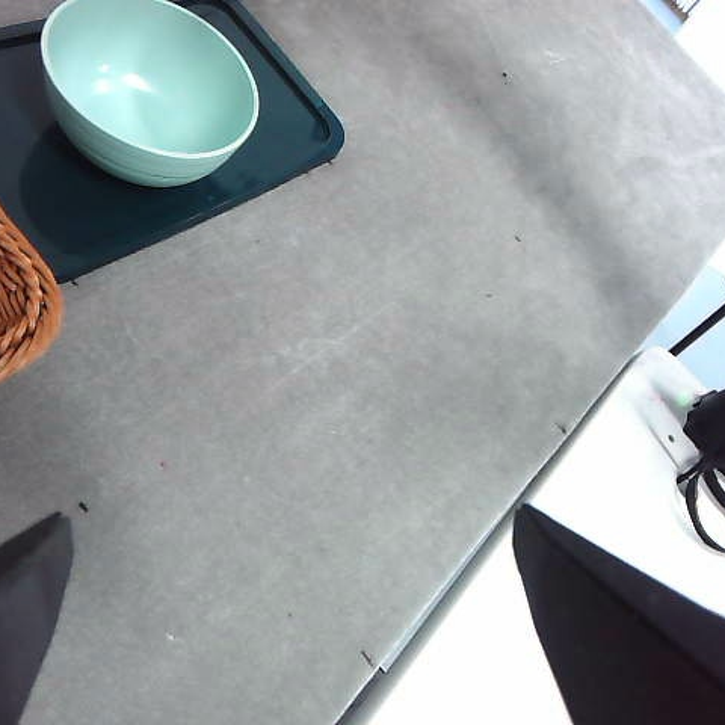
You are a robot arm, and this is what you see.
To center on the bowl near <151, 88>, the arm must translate left.
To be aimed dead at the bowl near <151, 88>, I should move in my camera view up.
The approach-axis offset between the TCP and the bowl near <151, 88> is 14 inches.
